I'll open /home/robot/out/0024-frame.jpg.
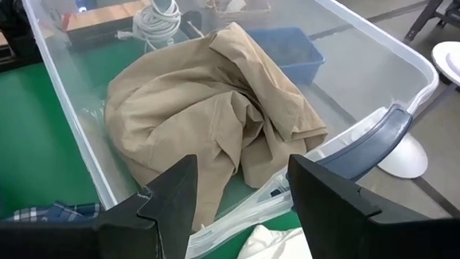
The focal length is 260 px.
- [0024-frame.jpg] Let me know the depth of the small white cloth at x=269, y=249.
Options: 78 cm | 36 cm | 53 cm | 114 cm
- 36 cm
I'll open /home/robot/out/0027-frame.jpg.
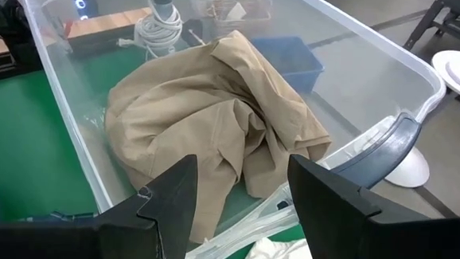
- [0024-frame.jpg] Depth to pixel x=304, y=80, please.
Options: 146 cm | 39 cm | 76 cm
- 39 cm
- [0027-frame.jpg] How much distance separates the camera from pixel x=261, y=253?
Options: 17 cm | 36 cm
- 36 cm
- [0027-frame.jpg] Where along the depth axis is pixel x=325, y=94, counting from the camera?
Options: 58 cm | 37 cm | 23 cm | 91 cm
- 37 cm
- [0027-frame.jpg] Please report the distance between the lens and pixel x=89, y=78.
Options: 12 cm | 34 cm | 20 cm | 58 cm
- 58 cm
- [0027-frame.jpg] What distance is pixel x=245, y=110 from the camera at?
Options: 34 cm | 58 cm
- 34 cm
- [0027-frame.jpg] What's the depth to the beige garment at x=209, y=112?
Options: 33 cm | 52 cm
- 33 cm
